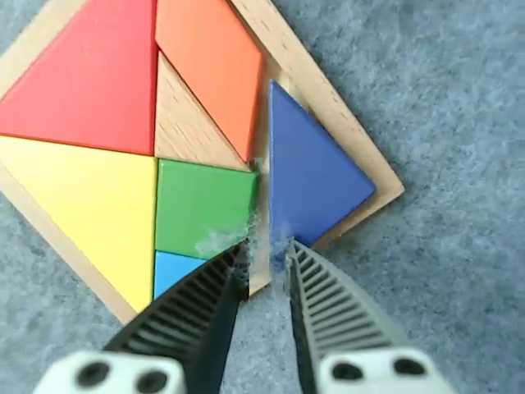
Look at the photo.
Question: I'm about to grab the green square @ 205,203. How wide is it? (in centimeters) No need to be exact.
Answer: 3 cm

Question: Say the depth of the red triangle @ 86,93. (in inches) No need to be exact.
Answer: 5 in

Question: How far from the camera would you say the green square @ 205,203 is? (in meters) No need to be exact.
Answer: 0.13 m

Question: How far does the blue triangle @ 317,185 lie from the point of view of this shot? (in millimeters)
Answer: 124 mm

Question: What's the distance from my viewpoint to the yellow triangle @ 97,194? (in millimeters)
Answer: 134 mm

